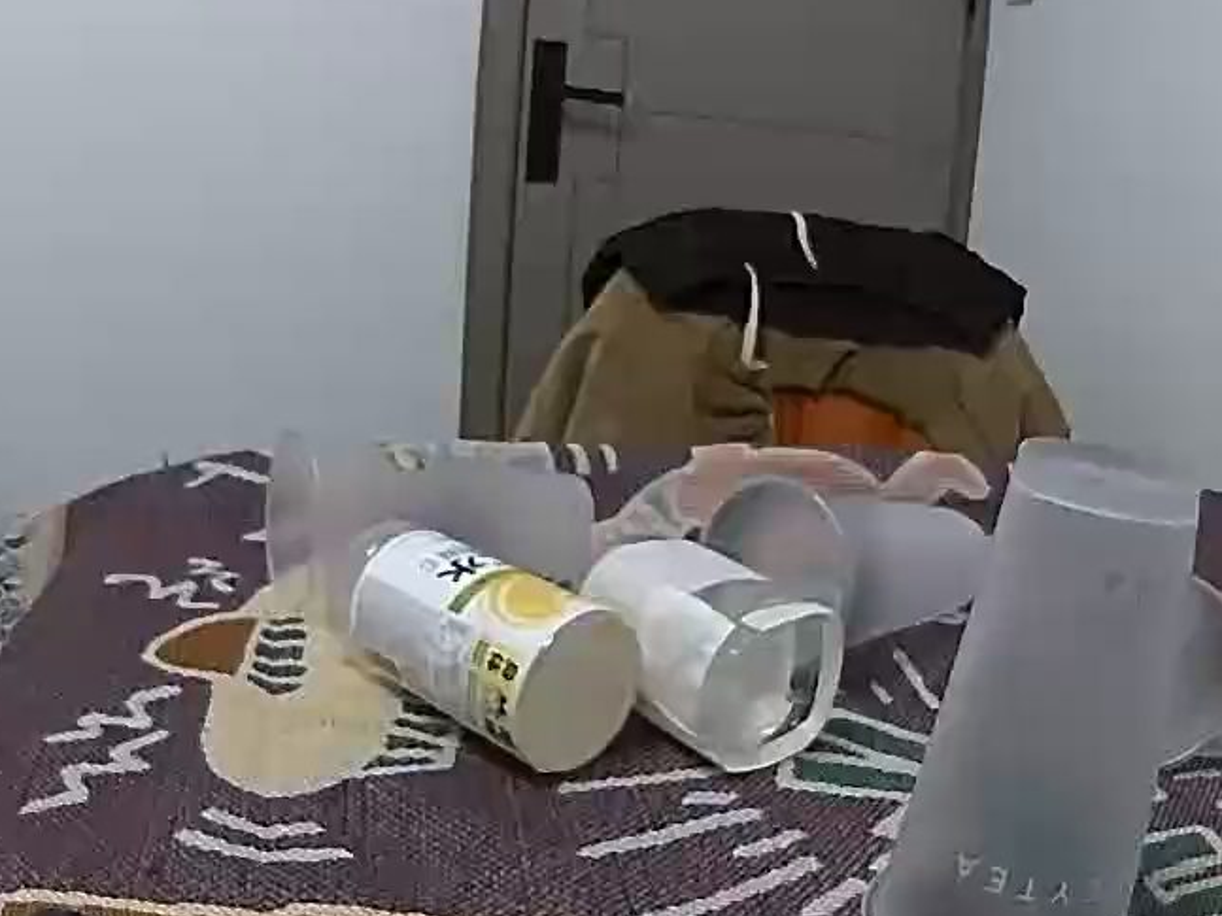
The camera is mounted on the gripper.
<question>What width must the gripper clear to close on the white printed cup near 490,637? Answer in a sentence.</question>
<answer>Width-wise, the white printed cup near 490,637 comes in at 6.1 centimetres.</answer>
<question>Say the depth of the tall frosted plastic cup near 1037,722. Answer in a sentence.</question>
<answer>In camera coordinates, the tall frosted plastic cup near 1037,722 has a depth of 29.4 centimetres.</answer>
<question>How far is the jacket from me, looking through this camera? Answer in a sentence.</question>
<answer>In camera coordinates, the jacket has a depth of 131.1 centimetres.</answer>
<question>In this picture, how far from the camera is the white printed cup near 490,637? Answer in a sentence.</question>
<answer>The white printed cup near 490,637 is at a depth of 41.3 centimetres.</answer>
